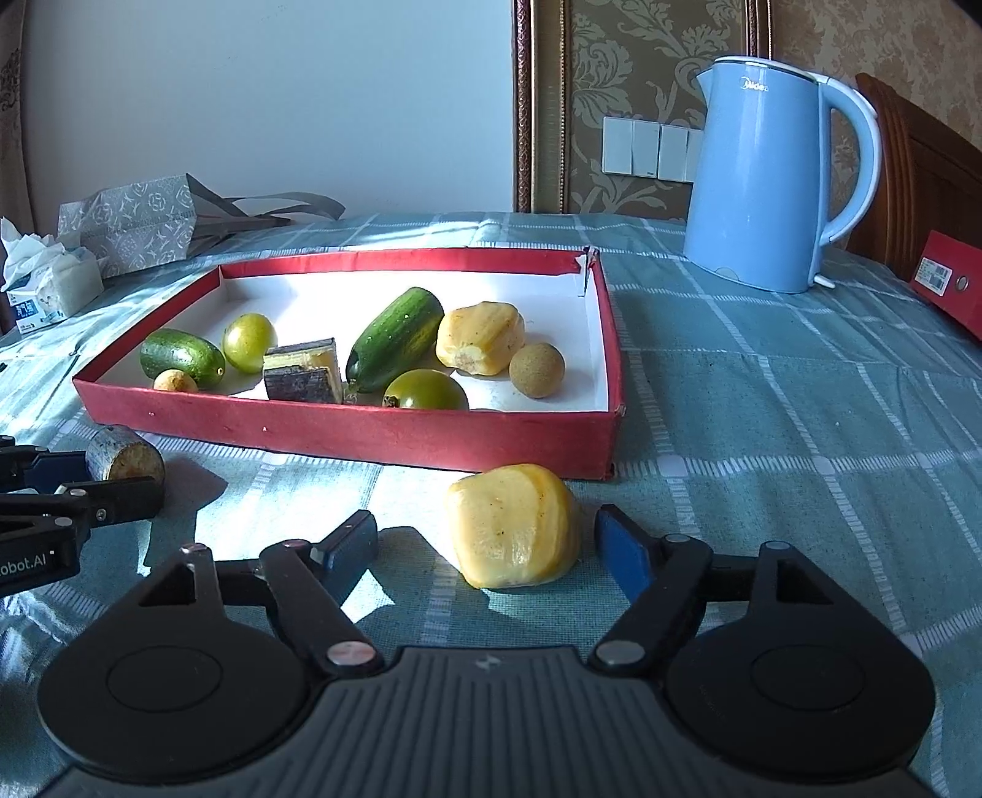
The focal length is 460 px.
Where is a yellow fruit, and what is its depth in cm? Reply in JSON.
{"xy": [513, 516], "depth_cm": 13.9}
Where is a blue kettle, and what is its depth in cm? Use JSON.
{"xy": [758, 228], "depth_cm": 35.8}
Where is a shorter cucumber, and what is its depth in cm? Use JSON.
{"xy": [165, 350], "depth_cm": 22.3}
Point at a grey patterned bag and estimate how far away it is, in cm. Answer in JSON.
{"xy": [165, 220], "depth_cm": 46.3}
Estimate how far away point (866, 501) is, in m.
0.163
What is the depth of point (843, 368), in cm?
25.6
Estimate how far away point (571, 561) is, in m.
0.138
